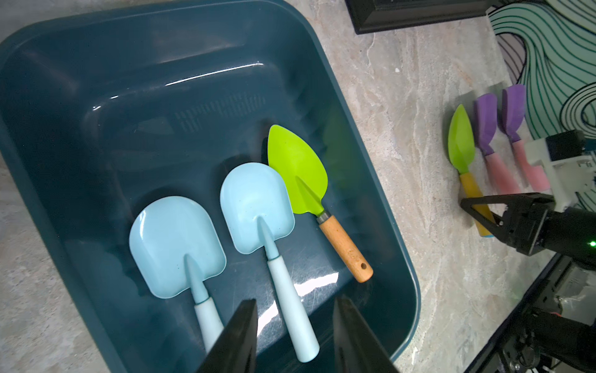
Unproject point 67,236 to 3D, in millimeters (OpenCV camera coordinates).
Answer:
(-159, 31, 146)

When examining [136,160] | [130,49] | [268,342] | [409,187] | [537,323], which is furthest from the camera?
[537,323]

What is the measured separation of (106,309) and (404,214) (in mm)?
340

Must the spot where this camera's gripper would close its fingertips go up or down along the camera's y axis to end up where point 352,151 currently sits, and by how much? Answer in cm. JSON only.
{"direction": "up", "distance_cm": 8.8}

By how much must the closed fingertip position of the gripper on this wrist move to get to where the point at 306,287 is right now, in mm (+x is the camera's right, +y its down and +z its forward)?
(14, 60, 153)

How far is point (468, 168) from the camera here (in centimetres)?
37.0

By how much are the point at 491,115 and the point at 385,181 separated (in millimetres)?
268

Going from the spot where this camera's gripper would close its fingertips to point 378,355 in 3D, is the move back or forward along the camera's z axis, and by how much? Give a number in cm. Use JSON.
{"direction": "back", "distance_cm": 3.2}

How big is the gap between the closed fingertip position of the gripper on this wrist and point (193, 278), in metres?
0.15

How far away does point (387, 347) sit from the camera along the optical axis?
0.677 feet

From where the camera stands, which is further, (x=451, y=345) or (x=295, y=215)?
(x=451, y=345)

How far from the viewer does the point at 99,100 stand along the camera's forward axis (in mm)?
196

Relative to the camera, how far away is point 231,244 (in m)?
0.23

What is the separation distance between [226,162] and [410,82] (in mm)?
320

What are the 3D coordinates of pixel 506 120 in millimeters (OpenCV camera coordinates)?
(418, -126, 411)

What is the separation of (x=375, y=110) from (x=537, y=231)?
25.6cm

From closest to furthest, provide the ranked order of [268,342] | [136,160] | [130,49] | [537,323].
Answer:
[130,49], [136,160], [268,342], [537,323]

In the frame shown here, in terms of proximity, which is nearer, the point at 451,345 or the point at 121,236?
the point at 121,236

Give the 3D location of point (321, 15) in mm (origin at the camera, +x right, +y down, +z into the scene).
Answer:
(38, -230, 295)

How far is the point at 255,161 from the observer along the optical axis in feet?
0.79

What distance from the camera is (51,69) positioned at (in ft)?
0.51

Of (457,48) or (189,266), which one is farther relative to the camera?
(457,48)

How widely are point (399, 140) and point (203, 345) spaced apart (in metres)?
0.35

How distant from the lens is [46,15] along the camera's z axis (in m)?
0.19

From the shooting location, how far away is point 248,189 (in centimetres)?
22.0

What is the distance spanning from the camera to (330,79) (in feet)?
0.68

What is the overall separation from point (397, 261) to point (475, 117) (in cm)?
33.6
